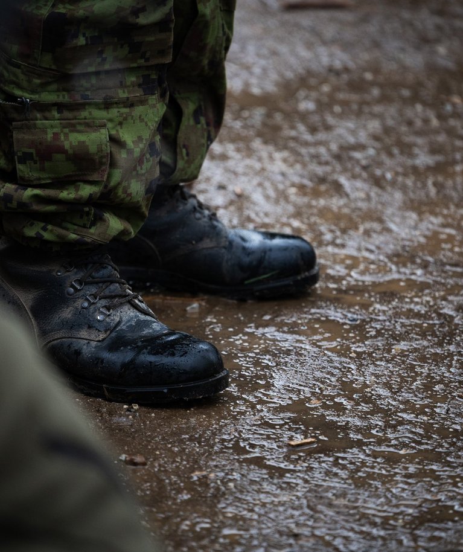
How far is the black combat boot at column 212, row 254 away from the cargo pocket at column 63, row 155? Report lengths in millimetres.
327 millimetres

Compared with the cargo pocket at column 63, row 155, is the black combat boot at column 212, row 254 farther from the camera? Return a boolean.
True

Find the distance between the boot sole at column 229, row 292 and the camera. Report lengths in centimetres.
139.8 centimetres

